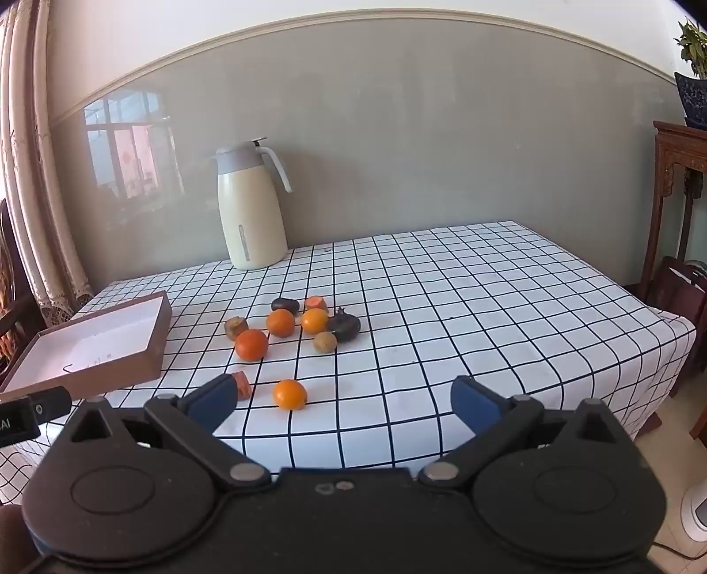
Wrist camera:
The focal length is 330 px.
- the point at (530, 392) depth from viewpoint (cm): 28.2
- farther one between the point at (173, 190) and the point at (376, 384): point at (173, 190)
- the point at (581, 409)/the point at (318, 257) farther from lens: point at (318, 257)
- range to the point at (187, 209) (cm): 72.9
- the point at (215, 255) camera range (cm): 78.4
